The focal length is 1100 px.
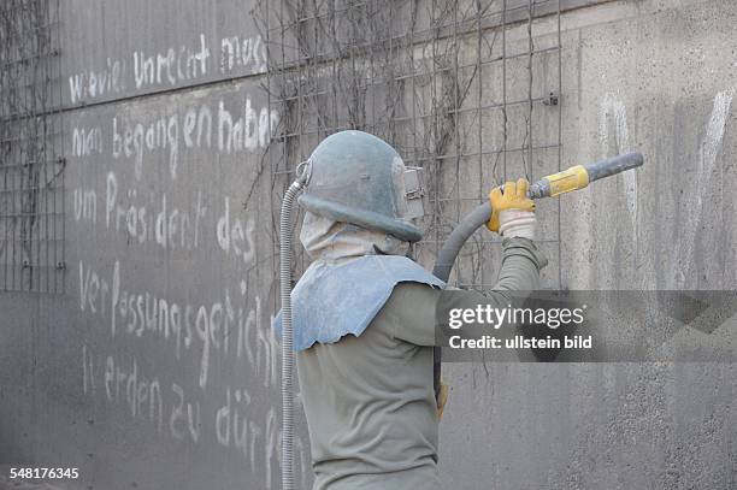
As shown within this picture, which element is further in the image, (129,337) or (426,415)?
(129,337)

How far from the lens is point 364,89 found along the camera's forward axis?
18.0 ft

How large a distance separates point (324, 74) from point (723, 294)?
8.48 ft

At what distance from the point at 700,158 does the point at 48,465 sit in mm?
5794

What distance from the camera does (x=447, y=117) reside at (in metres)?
5.07

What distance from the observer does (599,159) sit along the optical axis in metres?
4.43

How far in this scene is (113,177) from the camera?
24.6 ft

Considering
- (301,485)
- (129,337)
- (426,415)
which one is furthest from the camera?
(129,337)

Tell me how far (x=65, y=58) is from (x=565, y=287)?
482cm

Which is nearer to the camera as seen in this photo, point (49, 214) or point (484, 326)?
point (484, 326)

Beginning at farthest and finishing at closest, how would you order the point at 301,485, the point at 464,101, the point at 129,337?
the point at 129,337 > the point at 301,485 > the point at 464,101

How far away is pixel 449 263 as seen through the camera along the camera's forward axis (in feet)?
10.4

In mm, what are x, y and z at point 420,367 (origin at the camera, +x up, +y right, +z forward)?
(-330, 141, 2947)

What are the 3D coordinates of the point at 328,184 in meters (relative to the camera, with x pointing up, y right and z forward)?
(0.16, -0.11, 2.99)

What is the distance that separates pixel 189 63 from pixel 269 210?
1.22 m

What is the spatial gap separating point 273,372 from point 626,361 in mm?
2466

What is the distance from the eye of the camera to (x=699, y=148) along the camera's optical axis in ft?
13.3

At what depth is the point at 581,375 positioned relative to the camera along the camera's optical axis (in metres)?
4.50

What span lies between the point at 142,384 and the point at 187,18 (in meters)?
2.40

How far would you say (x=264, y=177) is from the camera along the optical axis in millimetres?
6211

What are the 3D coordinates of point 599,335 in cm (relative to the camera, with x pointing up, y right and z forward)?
(-36, 93, 444)

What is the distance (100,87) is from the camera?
25.0ft

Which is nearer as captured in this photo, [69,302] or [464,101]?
[464,101]
